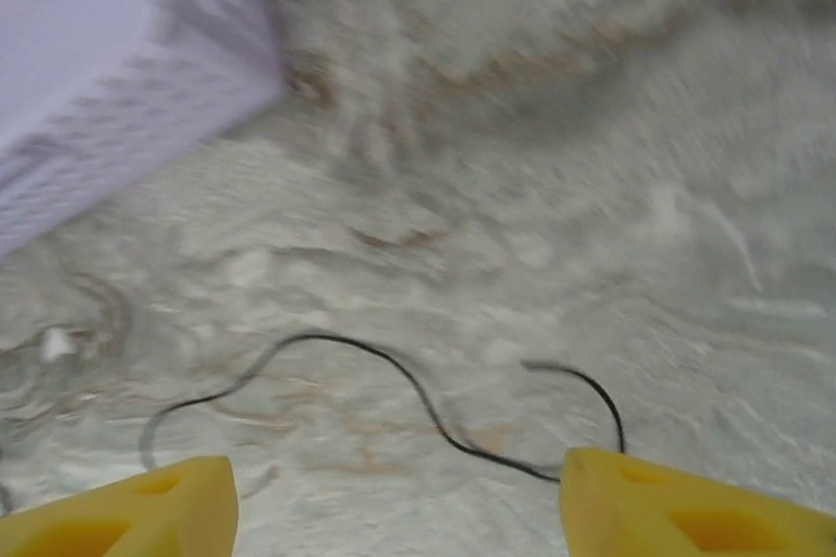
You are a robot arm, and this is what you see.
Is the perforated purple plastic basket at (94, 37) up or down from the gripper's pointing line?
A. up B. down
A.
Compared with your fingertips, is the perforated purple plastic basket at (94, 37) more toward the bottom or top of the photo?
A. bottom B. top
B.
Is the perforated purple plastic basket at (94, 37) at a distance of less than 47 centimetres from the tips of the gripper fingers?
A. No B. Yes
B.
